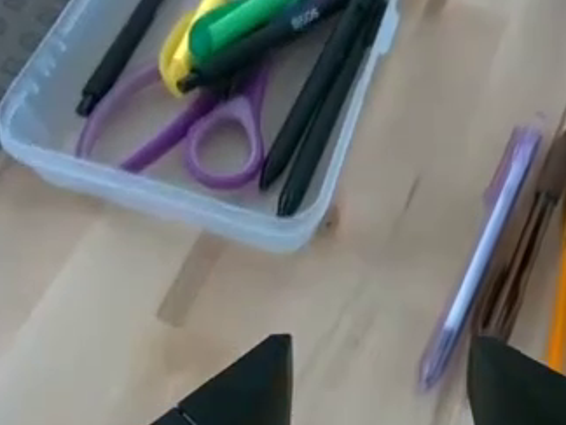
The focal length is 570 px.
**If you number the objects in this photo along a horizontal line so that the green marker at (241, 16) gets a smaller number than the black pen at (112, 63), do you start counting from the right or left? Return JSON.**
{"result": "right"}

**A person stands across from the camera looking straight at it. To that person, is the green marker at (241, 16) on the right or left side of the black pen at (112, 63)? Return JSON.**
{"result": "left"}

